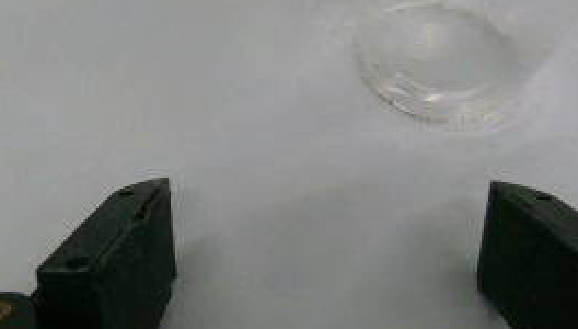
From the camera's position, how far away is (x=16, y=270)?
9.8 cm

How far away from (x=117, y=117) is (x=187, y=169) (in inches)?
0.98

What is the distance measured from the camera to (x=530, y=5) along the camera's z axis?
0.494 feet

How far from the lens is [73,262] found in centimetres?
6.0

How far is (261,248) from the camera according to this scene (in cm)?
10.3

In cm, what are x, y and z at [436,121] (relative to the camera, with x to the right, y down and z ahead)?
(3.8, -1.1, 12.4)

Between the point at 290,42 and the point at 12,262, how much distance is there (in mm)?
90

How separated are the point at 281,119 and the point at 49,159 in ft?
0.189

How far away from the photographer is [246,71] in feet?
0.430

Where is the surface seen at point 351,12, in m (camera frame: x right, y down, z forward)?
(0.019, -0.046, 0.146)

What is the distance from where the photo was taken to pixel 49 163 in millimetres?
113

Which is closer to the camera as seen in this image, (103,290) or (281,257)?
(103,290)

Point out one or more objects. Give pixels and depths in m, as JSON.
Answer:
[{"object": "apparently empty cup", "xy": [441, 53], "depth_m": 0.137}]

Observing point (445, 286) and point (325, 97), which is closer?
point (445, 286)

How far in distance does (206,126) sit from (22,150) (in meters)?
0.045

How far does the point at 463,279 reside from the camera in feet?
0.331

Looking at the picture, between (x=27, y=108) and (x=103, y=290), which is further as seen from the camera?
(x=27, y=108)

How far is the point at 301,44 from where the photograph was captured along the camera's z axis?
0.137 meters
